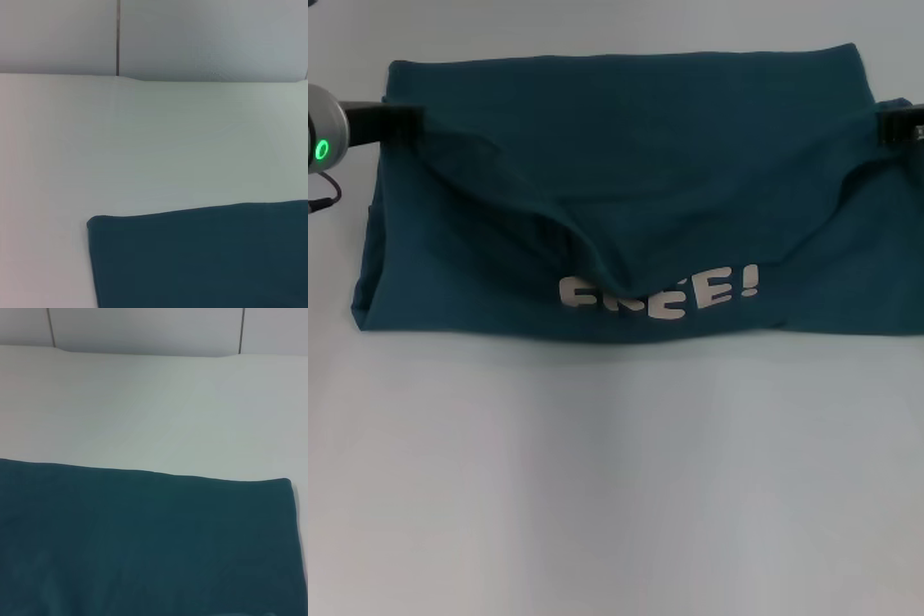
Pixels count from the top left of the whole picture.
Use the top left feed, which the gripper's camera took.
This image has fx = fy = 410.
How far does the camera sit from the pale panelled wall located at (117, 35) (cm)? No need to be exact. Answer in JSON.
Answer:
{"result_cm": 75}
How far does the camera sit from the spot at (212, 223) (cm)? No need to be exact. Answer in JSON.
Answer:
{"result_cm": 43}
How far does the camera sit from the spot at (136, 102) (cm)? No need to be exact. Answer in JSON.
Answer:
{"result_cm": 68}
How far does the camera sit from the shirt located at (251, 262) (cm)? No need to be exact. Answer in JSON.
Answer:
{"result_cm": 39}
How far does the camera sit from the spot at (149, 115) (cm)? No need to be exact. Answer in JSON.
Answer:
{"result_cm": 64}
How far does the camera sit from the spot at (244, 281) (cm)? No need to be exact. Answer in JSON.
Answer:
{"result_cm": 37}
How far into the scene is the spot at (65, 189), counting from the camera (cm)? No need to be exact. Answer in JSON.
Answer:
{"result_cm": 47}
